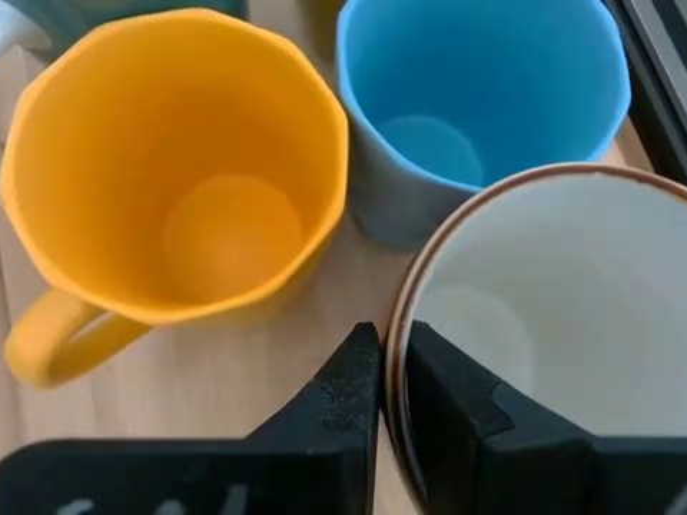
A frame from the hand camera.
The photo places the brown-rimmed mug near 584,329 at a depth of 140mm.
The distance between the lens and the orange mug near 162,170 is 182mm.
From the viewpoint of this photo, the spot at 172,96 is 151mm away.
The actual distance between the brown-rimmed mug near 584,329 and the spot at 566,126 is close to 72mm.
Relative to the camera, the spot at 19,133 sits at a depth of 121mm.
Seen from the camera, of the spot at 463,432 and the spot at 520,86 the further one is the spot at 520,86.
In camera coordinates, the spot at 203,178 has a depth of 207mm.
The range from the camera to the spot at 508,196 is 110mm.
